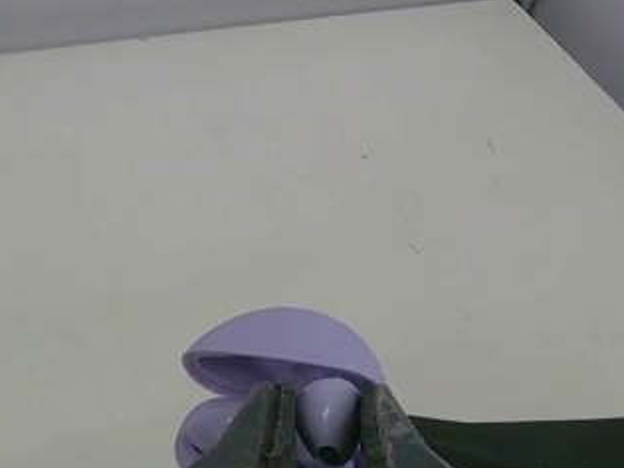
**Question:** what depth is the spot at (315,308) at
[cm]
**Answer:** Around 51.8cm.

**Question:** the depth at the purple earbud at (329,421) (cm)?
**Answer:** It's 14.2cm away.

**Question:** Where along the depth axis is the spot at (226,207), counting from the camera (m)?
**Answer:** Roughly 0.568m.

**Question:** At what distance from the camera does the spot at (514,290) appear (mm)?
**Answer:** Estimated at 559mm.

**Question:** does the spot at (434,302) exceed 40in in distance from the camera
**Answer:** No.

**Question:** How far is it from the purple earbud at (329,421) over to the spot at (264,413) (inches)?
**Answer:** Somewhere around 0.9in.

